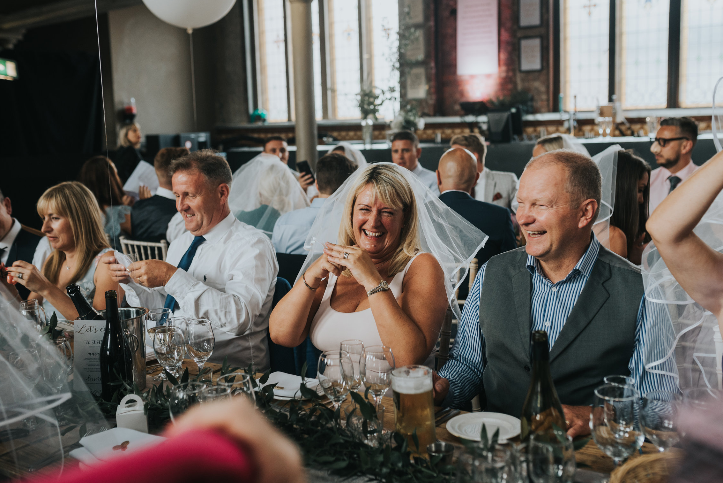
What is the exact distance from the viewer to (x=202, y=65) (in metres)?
12.6

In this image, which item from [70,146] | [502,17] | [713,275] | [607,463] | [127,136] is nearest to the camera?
[607,463]

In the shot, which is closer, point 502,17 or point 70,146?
point 70,146

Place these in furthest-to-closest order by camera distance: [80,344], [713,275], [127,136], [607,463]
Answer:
1. [127,136]
2. [80,344]
3. [713,275]
4. [607,463]

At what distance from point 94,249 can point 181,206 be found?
1.67ft

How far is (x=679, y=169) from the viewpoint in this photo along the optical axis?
4.63 m

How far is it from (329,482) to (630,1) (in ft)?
35.0

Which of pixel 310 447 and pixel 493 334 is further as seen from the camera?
pixel 493 334

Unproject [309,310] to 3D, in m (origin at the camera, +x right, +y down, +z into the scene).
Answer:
(-0.19, 0.25, 2.18)

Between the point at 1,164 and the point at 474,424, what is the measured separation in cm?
257

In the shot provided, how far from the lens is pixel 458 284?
253 cm

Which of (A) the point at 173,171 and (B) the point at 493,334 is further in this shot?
(A) the point at 173,171

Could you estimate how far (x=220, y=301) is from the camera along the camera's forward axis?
7.55ft

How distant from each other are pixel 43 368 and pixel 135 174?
16.5ft

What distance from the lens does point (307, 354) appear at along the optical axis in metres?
2.30

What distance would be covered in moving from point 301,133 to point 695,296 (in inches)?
262

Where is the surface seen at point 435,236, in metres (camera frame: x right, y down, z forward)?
(0.32, -0.02, 2.54)

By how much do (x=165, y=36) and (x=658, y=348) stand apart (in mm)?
11411

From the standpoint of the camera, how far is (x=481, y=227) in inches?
141

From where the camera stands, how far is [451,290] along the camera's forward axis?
2451 mm

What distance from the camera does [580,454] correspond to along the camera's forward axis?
1282mm

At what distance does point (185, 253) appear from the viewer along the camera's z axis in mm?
2630

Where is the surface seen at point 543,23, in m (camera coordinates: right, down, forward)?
(3.10, -3.71, 10.10)
